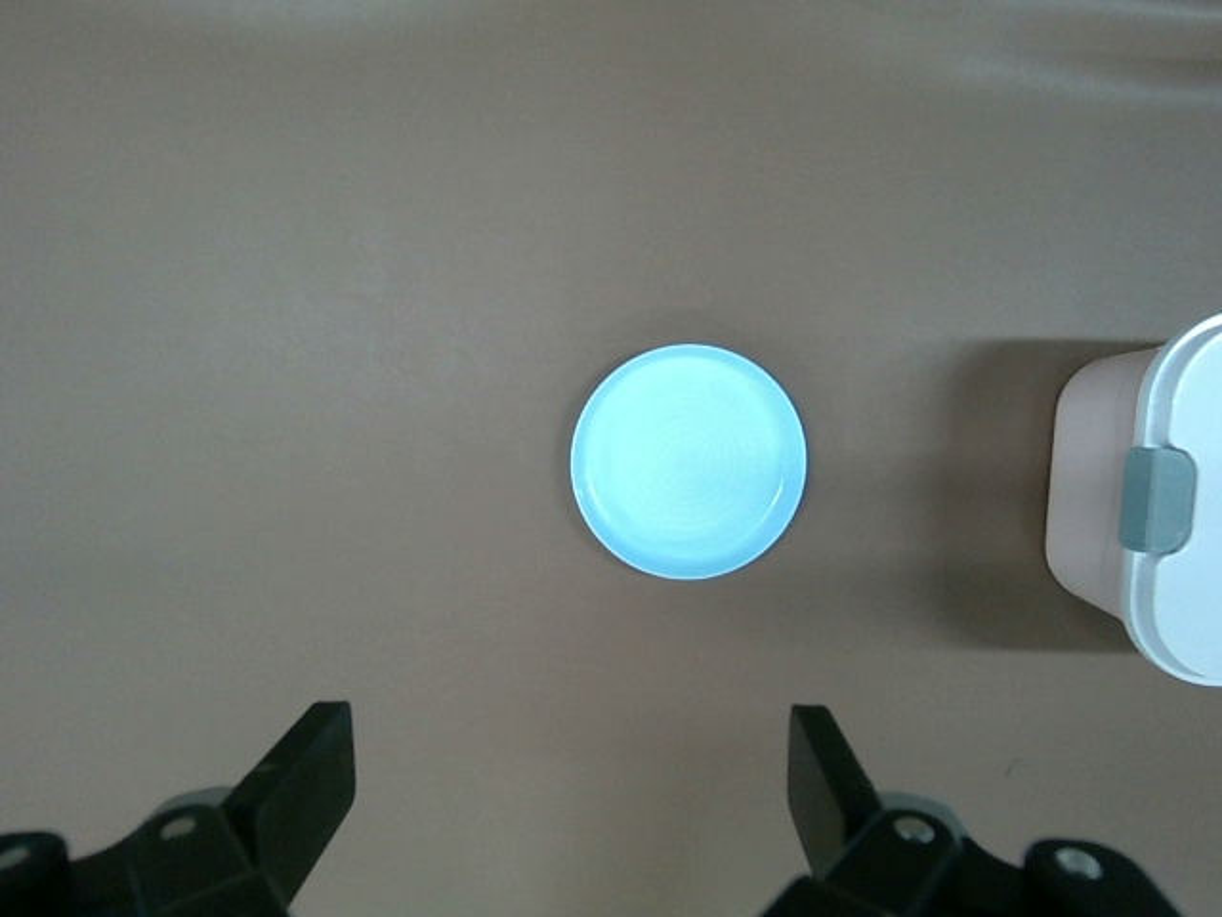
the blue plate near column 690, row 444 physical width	0.187m
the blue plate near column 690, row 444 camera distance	0.597m
